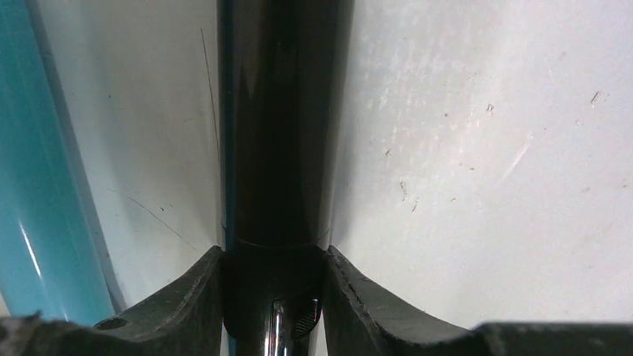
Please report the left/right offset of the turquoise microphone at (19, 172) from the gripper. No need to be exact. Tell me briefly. 76 mm to the left, roughly.
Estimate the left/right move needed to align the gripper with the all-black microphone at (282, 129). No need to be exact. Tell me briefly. Looks like 2 mm to the right.
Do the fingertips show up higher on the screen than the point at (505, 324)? Yes.
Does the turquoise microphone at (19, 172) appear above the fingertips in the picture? Yes.
